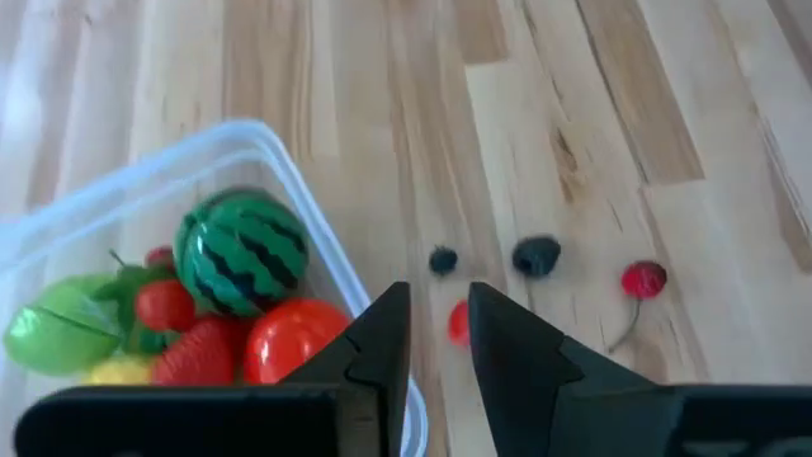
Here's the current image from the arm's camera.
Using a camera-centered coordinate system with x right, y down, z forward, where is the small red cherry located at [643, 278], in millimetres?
[122, 24, 212]
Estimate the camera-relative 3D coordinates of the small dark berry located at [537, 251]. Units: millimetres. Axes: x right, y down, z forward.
[67, 10, 215]
